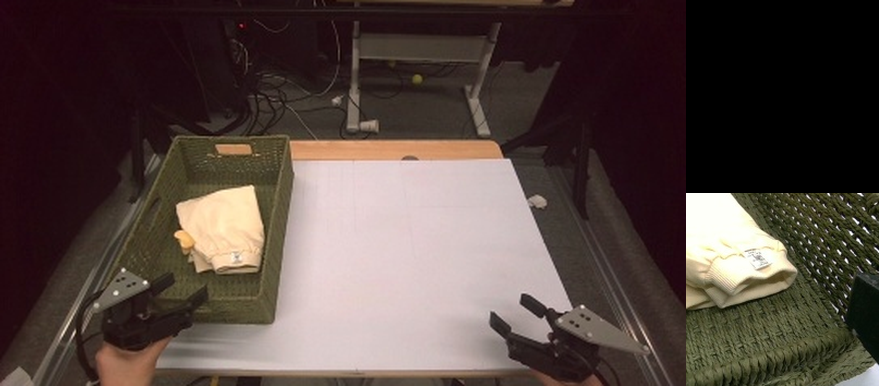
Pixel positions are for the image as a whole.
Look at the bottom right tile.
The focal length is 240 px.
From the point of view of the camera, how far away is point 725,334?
203 millimetres

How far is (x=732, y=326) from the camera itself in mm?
210

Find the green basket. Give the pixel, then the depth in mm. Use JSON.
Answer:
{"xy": [828, 243], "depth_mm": 236}

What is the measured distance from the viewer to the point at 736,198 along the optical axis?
1.149ft

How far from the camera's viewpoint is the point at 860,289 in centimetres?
10.3

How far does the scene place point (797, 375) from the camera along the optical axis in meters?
0.13

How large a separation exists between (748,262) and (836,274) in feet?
0.28

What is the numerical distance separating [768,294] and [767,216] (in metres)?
0.15

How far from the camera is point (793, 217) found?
0.28 meters

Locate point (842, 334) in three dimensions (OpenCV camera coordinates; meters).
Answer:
(0.024, 0.018, 0.099)

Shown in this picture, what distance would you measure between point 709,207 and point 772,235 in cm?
8.9

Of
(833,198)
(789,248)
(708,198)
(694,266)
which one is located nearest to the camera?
(694,266)

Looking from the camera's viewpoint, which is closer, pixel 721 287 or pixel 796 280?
pixel 721 287

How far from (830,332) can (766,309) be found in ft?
0.44

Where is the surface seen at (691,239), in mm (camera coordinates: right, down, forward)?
(-75, -41, 188)

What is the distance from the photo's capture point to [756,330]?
0.21m

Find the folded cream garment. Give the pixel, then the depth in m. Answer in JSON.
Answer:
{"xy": [687, 232], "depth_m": 0.199}

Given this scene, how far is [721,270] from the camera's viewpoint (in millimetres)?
179

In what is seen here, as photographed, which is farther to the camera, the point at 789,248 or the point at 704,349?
the point at 789,248
